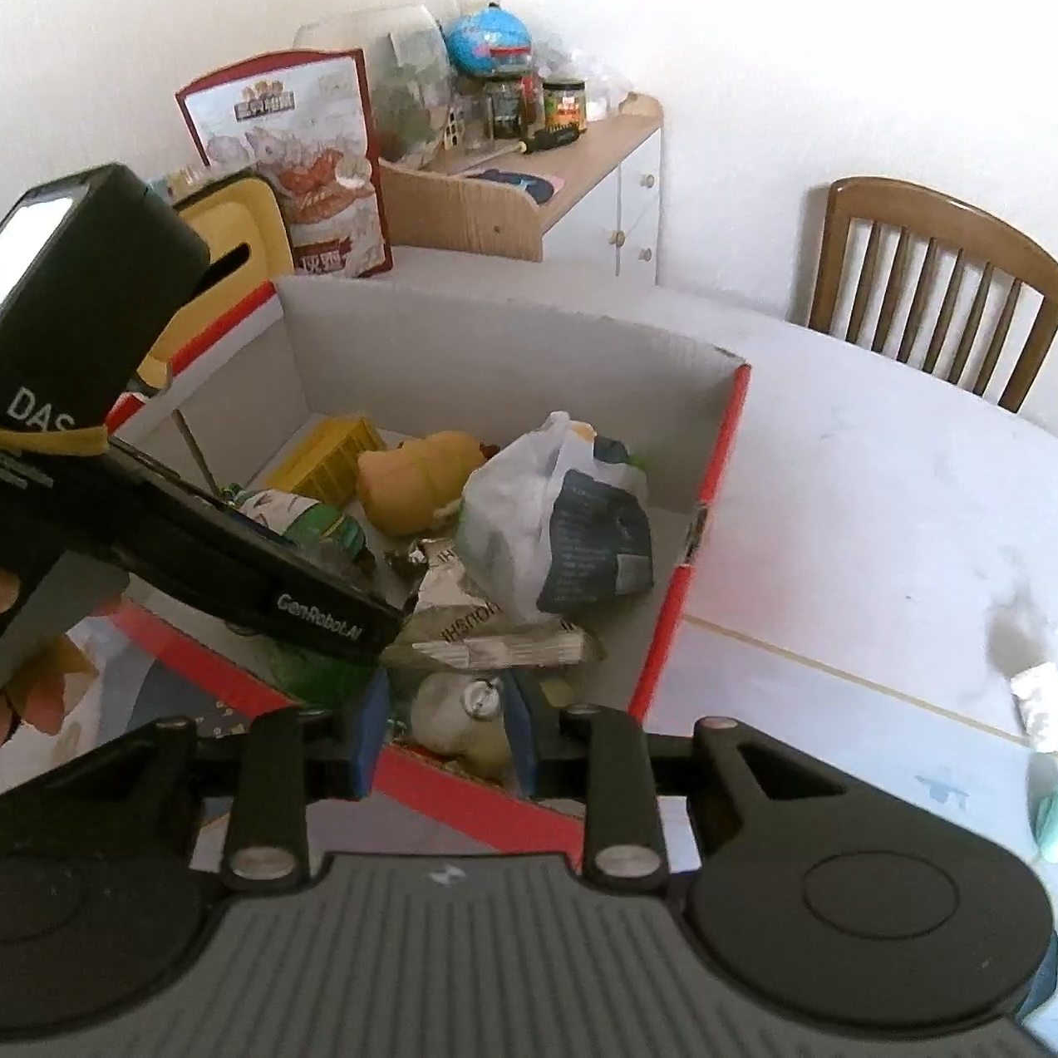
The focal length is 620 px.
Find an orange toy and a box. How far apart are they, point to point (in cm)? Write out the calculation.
Orange toy: pixel (403, 485), depth ≈ 31.6 cm
Box: pixel (307, 351), depth ≈ 38.3 cm
Gap across the image ≈ 11.8 cm
Depth gap = 38.3 - 31.6 = 6.7 cm
Distance = sqrt(gap across the image^2 + depth gap^2) = sqrt(11.8^2 + 6.7^2) = 13.6 cm
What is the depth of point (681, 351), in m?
0.262
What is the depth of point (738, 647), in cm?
27.1
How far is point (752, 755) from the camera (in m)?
0.078
